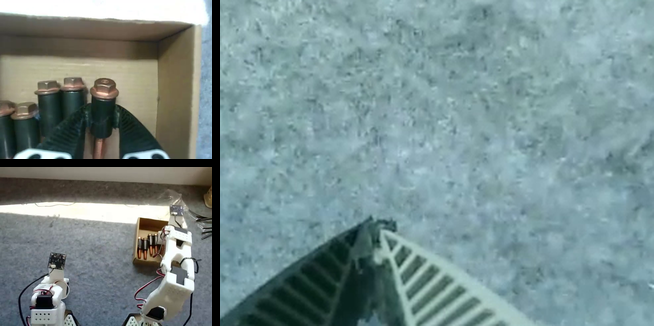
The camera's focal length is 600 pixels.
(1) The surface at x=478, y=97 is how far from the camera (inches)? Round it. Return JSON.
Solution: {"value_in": 5}
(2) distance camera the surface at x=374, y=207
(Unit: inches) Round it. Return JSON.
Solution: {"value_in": 5}
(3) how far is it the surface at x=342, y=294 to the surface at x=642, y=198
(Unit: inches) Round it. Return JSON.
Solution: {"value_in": 3}
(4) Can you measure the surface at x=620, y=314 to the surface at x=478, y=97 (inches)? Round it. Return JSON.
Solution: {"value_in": 2}
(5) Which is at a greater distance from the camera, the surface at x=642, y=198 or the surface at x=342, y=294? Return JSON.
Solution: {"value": "surface at x=642, y=198"}
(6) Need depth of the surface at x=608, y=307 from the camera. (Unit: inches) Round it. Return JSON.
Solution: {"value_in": 5}
